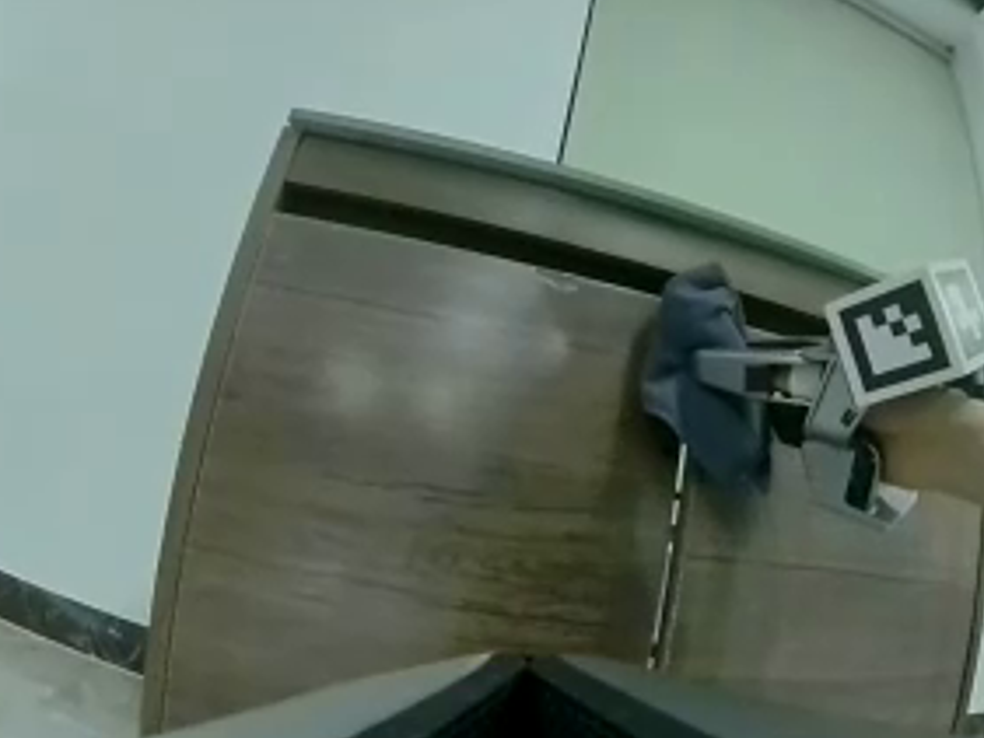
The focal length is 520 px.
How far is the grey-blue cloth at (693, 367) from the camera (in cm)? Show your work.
Actual size ~ 16.1 cm
Edges: (675, 279), (719, 484)
Size in pixels = sqrt((719 - 675)**2 + (484 - 279)**2) = 210 px
Depth = focal length * actual size / size in pixels = 520 * 16.1 / 210 = 39.9 cm
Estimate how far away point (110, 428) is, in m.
0.825
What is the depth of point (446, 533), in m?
0.371
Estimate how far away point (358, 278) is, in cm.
38.8
